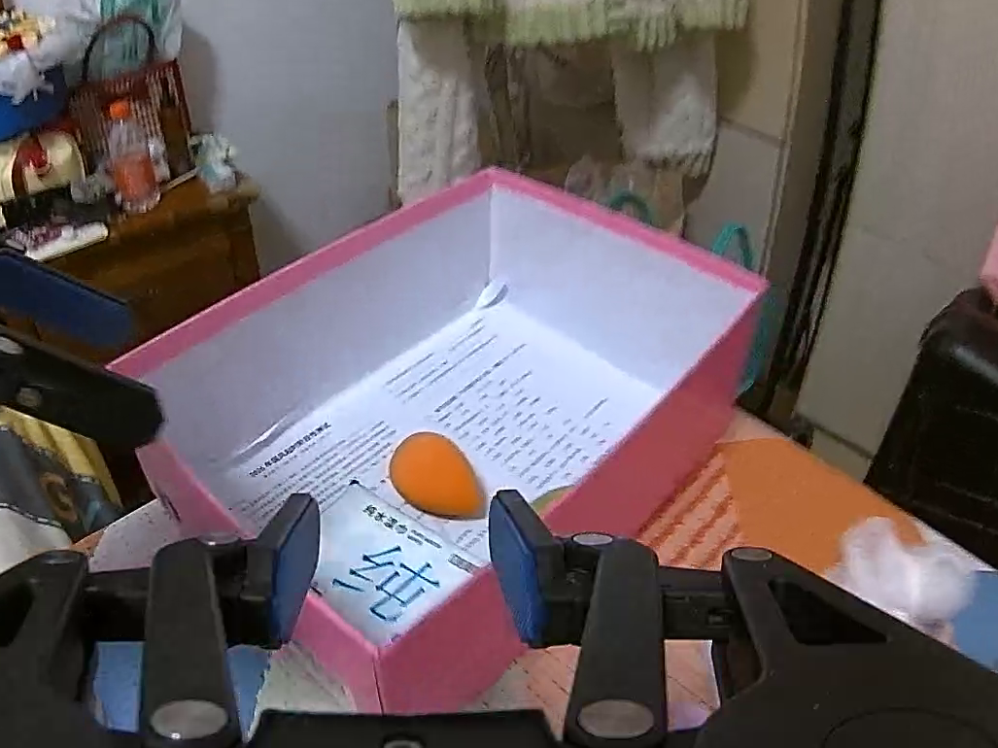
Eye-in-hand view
Input: Pushing it toward the image centre, which direction does the pink box at pixel column 694, row 376 go: left or right?
A. right
B. left
Output: B. left
Input: If the picture were gradually cropped from its left side, which of the white fluffy ball or the orange sponge egg at pixel column 436, row 473 would survive longer?
A. the white fluffy ball
B. the orange sponge egg
Output: A. the white fluffy ball
Input: If x-coordinates increased from the right edge toward the left edge, would the orange sponge egg at pixel column 436, row 473 have a higher x-coordinate than the white fluffy ball?
A. no
B. yes
Output: B. yes
